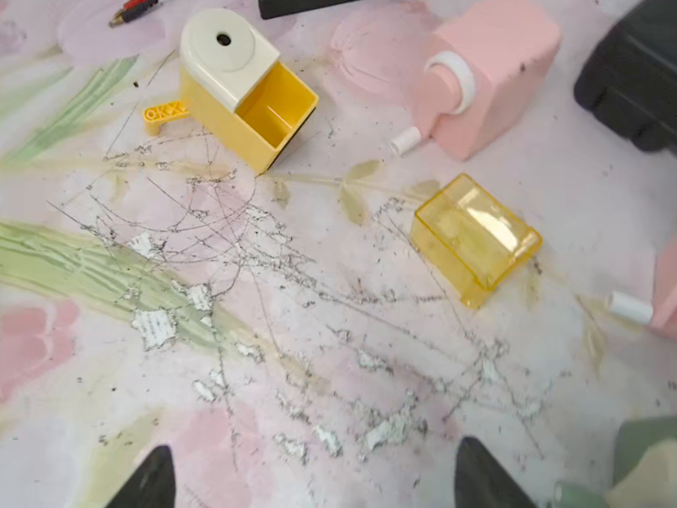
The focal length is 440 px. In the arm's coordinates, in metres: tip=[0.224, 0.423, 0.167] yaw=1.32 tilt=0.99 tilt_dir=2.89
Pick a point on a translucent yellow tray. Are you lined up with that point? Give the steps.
Translucent yellow tray: pixel (476, 237)
Spot straight below the gripper: (307, 479)
Gap right in the picture ≈ 0.093 m
Gap up in the picture ≈ 0.113 m
Picture right, in the arm's axes = (cos(yaw), sin(yaw)) = (cos(1.32), sin(1.32)) = (0.248, 0.969)
Picture up, in the arm's axes = (-sin(yaw), cos(yaw)) = (-0.969, 0.248)
Move = gap right * picture right + gap up * picture up = 0.093 * (0.248, 0.969) + 0.113 * (-0.969, 0.248) = (-0.086, 0.118) m
Goal = tip + move = (0.224, 0.423) + (-0.086, 0.118) = (0.138, 0.541) m
Length of the move = sqrt((-0.086)^2 + 0.118^2) = 0.146 m
Lined up (within 0.02 m)? 0.146 >= 0.02, so no
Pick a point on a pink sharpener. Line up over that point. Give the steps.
Pink sharpener: pixel (489, 73)
Spot straight below the gripper: (307, 479)
Gap right in the picture ≈ 0.096 m
Gap up in the picture ≈ 0.182 m
Picture right, in the arm's axes = (cos(yaw), sin(yaw)) = (cos(1.32), sin(1.32)) = (0.248, 0.969)
Picture up, in the arm's axes = (-sin(yaw), cos(yaw)) = (-0.969, 0.248)
Move = gap right * picture right + gap up * picture up = 0.096 * (0.248, 0.969) + 0.182 * (-0.969, 0.248) = (-0.153, 0.138) m
Goal = tip + move = (0.224, 0.423) + (-0.153, 0.138) = (0.071, 0.561) m
Length of the move = sqrt((-0.153)^2 + 0.138^2) = 0.206 m
Lined up to begin with (within 0.02 m)? 0.206 >= 0.02, so no
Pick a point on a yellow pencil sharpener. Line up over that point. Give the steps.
Yellow pencil sharpener: pixel (245, 98)
Spot straight below the gripper: (307, 479)
Gap right in the picture ≈ -0.040 m
Gap up in the picture ≈ 0.182 m
Picture right, in the arm's axes = (cos(yaw), sin(yaw)) = (cos(1.32), sin(1.32)) = (0.248, 0.969)
Picture up, in the arm's axes = (-sin(yaw), cos(yaw)) = (-0.969, 0.248)
Move = gap right * picture right + gap up * picture up = -0.040 * (0.248, 0.969) + 0.182 * (-0.969, 0.248) = (-0.186, 0.006) m
Goal = tip + move = (0.224, 0.423) + (-0.186, 0.006) = (0.038, 0.429) m
Length of the move = sqrt((-0.186)^2 + 0.006^2) = 0.186 m
Lined up to begin with (within 0.02 m)? 0.186 >= 0.02, so no
